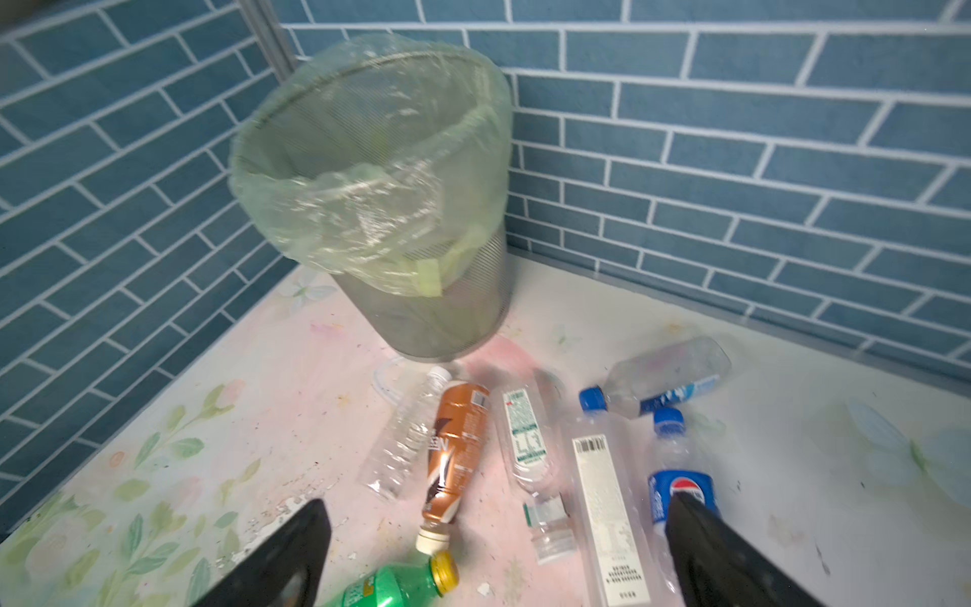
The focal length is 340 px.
[request] If you sort the long white-labelled bottle located at (x=618, y=565) and the brown bottle located at (x=460, y=420) by negative x ascending, which is at index 0, the long white-labelled bottle located at (x=618, y=565) or the brown bottle located at (x=460, y=420)?
[reply] the long white-labelled bottle
[request] If the long white-labelled bottle located at (x=618, y=565) rolls and bumps the brown bottle located at (x=460, y=420), does the brown bottle located at (x=460, y=420) get pushed right or left as the camera sees it?
[reply] left
